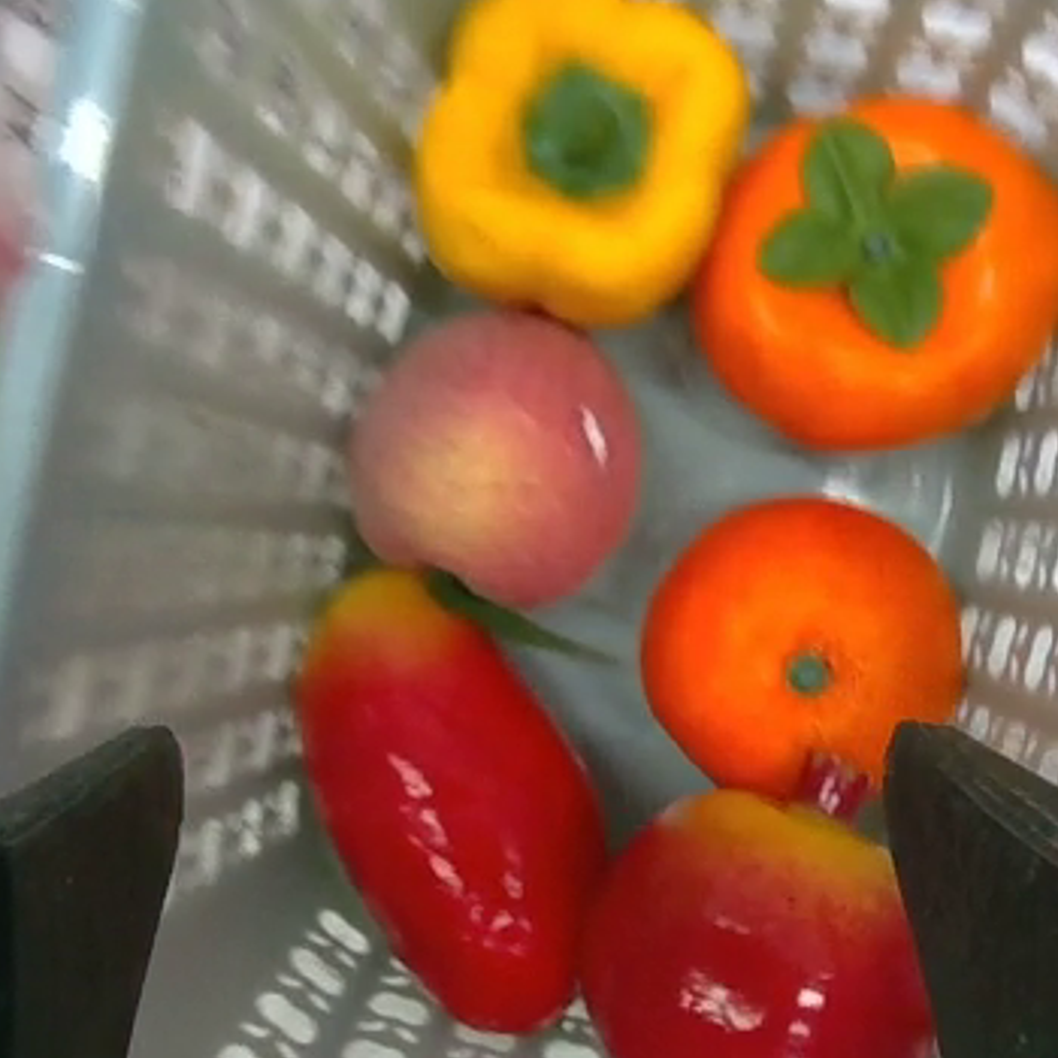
the red fruit located at (454, 799) maximum length	11.2 cm
the red fruit located at (454, 799) span across	5.9 cm
measured distance the orange fruit located at (805, 627) to the red fruit located at (454, 799)	8.9 cm
the red fruit located at (454, 799) camera range	27.1 cm
